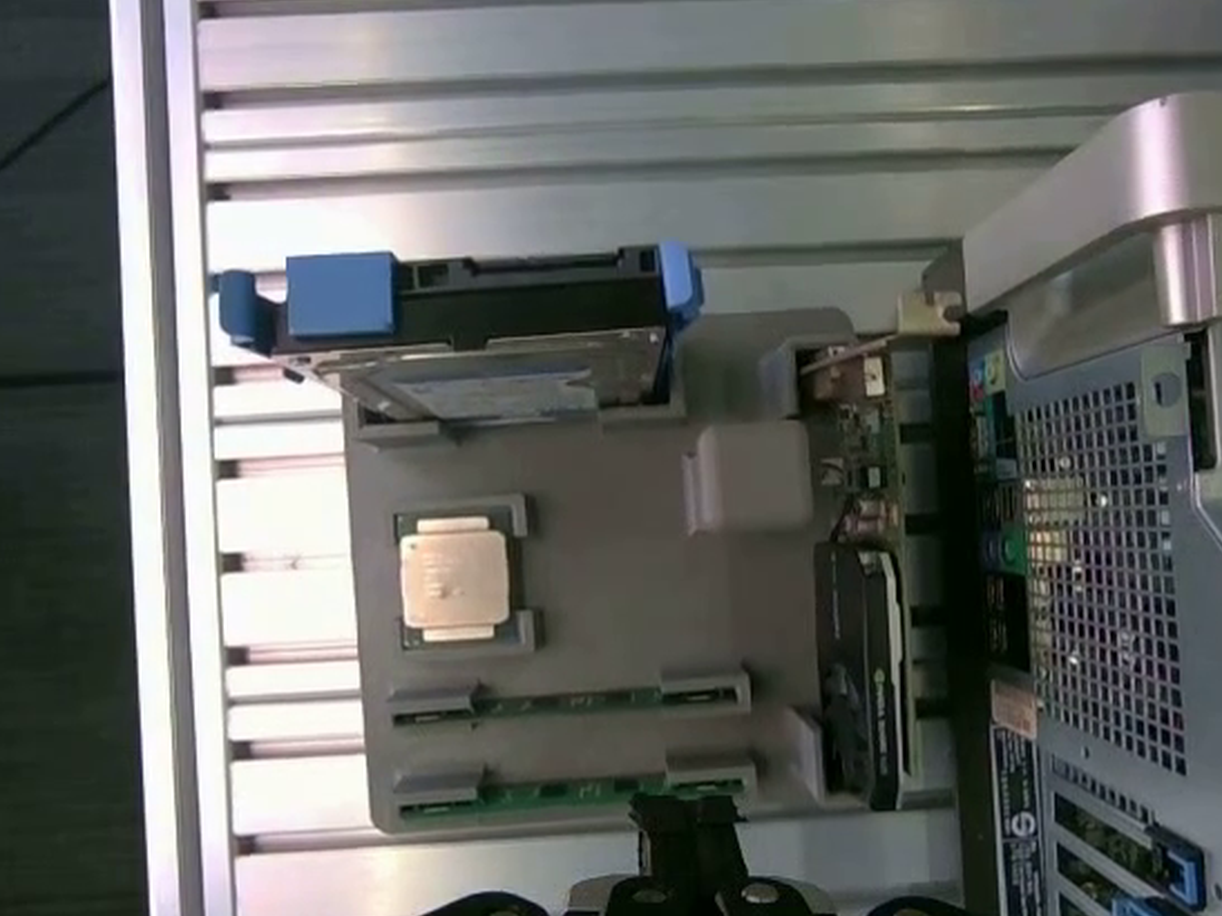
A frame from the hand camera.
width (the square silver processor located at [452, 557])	43 millimeters
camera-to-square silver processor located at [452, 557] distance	354 millimeters
